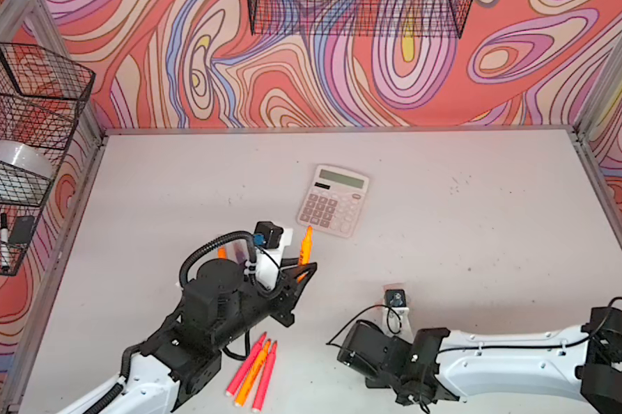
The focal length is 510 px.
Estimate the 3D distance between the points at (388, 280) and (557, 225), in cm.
39.3
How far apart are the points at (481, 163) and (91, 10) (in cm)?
90.2
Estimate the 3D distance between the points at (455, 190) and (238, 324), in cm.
63.9
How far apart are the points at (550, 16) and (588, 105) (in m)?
0.30
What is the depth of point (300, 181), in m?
1.11
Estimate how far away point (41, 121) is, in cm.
80.0
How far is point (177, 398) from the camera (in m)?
0.58
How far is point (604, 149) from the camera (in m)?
1.22
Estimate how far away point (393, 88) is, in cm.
121.0
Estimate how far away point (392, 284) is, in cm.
97.2
